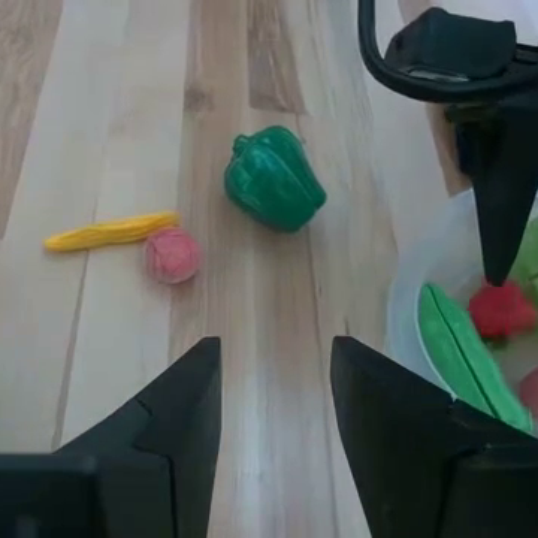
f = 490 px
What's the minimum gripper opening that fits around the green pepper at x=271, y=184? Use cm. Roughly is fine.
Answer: 4 centimeters
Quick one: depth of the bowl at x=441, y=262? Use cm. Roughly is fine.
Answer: 25 centimeters
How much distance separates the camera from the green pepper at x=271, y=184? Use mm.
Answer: 249 millimeters
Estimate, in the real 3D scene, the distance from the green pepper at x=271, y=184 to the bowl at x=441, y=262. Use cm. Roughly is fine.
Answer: 9 centimeters
